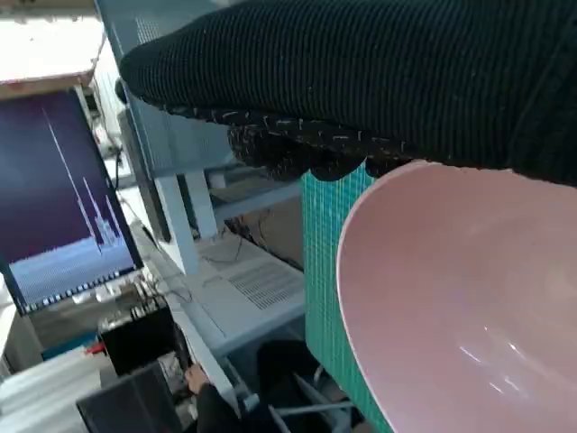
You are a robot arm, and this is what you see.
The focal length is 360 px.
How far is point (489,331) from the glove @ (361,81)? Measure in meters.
0.18
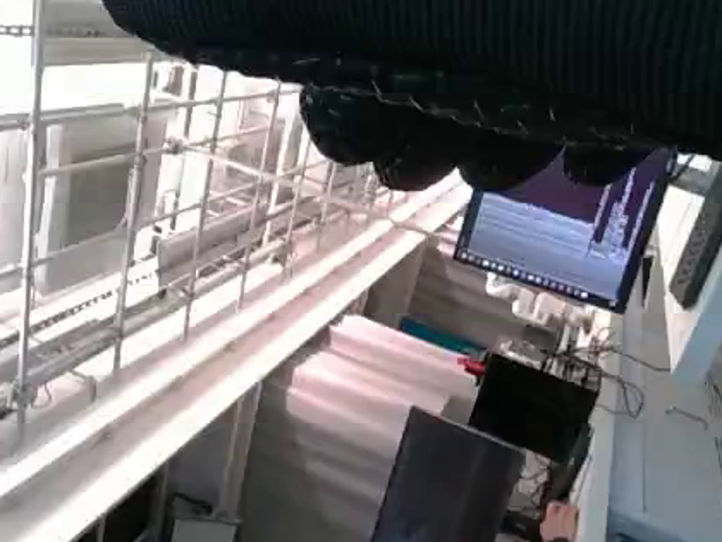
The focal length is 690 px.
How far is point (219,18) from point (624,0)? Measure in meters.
0.04
